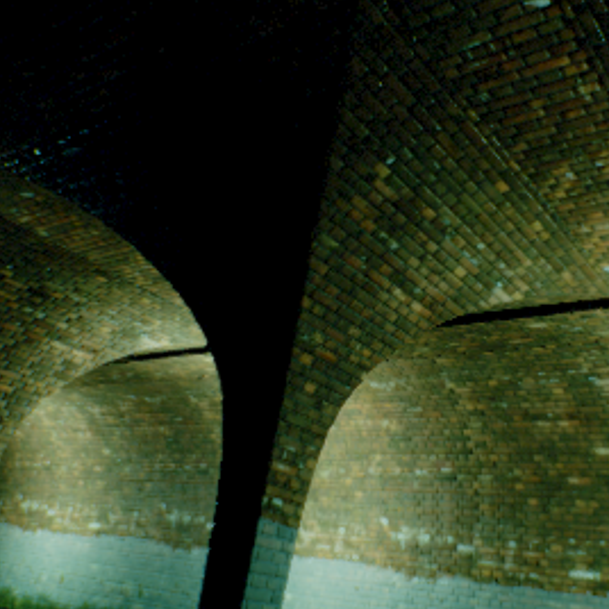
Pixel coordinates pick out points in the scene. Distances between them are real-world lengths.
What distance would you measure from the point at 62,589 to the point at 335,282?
473 inches

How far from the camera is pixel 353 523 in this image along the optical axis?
10793 millimetres

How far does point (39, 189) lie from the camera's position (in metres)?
6.79

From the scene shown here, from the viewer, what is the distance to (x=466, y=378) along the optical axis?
9.06 m

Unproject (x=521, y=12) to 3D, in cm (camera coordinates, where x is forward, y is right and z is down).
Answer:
(382, 118, -156)

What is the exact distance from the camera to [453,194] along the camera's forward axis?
5319 millimetres

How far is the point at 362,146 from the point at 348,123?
217mm

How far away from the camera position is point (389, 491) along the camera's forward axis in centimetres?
1047

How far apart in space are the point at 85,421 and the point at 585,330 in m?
10.8

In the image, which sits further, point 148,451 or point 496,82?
point 148,451

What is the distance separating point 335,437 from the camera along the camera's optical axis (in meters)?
11.0

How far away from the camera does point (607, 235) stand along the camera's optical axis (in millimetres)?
5676

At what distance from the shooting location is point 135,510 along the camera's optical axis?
561 inches

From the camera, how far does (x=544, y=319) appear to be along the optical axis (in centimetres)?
716

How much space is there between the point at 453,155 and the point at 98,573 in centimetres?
1220

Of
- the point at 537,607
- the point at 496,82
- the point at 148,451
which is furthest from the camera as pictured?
the point at 148,451

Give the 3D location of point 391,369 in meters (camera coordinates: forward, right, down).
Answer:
(9.61, 1.22, 0.87)

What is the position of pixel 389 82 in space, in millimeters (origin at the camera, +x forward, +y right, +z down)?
(4459, 549, -1357)

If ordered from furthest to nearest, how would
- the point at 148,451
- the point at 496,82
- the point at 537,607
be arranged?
the point at 148,451, the point at 537,607, the point at 496,82

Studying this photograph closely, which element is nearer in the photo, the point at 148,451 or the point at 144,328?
the point at 144,328

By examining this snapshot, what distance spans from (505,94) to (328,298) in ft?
6.61

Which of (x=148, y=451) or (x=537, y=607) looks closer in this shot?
(x=537, y=607)

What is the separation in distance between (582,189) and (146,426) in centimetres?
1047
